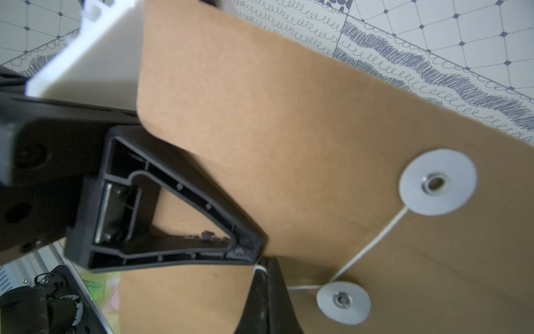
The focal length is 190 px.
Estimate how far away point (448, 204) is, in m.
0.068
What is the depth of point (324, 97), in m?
0.066
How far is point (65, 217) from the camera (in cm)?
7.9
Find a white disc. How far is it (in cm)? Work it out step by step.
Pixel: (438, 184)
Edge pixels: (430, 151), (446, 213)
Size in pixels = √((446 − 430)² + (213 − 151)²) = 64 px
True size ≈ 2.3 cm
Distance from the camera = focal length × true size ÷ size in pixels = 190 × 2.3 ÷ 64 = 6.8 cm
